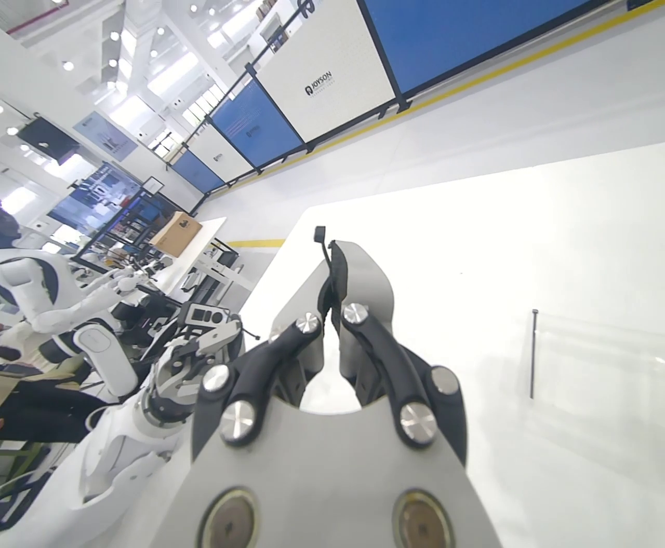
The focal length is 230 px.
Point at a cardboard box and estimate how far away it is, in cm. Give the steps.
Position in the image: (176, 234)
Opposite edges: (162, 251), (189, 216)
Apparent span = sqrt((189 - 162)^2 + (251 - 216)^2) = 44 px
Actual span ≈ 30.4 cm
Distance from the camera = focal length * actual span / apparent span = 230 * 30.4 / 44 = 158.9 cm
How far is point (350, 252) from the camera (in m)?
0.115
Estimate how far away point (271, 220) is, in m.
2.641
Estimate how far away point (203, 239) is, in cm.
154.3
